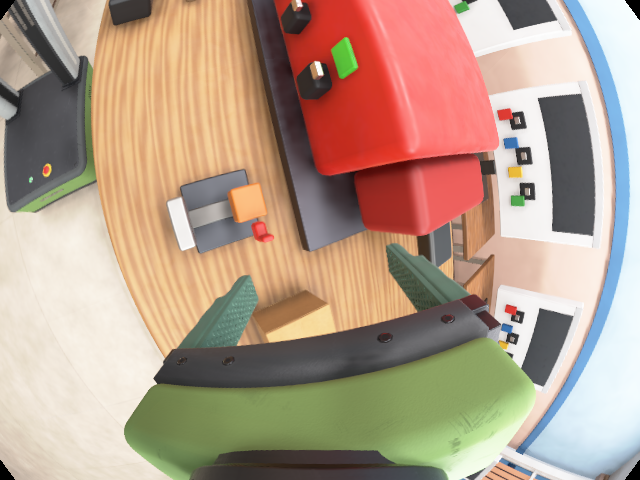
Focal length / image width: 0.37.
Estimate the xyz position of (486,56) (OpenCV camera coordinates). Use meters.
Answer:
(1.246, -1.373, 1.040)

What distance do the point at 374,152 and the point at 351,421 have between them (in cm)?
26.5

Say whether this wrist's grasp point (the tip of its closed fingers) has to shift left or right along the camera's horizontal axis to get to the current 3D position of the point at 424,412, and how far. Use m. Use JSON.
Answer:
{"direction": "right", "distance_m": 0.021}

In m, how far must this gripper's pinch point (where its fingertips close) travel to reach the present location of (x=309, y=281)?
0.263

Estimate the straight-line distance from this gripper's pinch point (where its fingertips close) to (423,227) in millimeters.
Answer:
186

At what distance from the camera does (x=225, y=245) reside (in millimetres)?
356

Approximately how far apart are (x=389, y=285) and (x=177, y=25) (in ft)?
2.435

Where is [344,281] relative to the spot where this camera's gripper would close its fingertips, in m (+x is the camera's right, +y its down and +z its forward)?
(0.052, 0.060, 0.299)

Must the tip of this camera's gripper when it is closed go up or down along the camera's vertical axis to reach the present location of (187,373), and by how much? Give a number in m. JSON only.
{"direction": "down", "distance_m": 0.017}

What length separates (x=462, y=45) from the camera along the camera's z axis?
10.99 inches

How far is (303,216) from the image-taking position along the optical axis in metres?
0.387

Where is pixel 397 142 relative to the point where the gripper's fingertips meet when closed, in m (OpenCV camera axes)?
(0.081, -0.129, 0.037)

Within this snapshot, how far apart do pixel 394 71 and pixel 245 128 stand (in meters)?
0.256

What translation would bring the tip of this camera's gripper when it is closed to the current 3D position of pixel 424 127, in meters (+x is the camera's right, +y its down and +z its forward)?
(0.113, -0.149, 0.031)

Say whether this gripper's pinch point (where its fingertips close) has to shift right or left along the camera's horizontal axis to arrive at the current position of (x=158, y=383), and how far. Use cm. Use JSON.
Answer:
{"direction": "left", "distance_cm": 5.7}

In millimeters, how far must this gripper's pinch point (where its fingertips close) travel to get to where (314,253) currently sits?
256

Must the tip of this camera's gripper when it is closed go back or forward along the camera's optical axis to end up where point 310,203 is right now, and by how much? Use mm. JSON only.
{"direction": "forward", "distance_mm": 208}

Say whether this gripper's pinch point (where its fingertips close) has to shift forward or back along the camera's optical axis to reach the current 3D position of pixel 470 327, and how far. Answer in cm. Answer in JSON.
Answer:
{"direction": "back", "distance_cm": 12.9}

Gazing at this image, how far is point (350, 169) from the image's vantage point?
322mm

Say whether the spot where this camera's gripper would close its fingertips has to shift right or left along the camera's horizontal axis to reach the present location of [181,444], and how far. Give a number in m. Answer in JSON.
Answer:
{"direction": "left", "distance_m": 0.032}
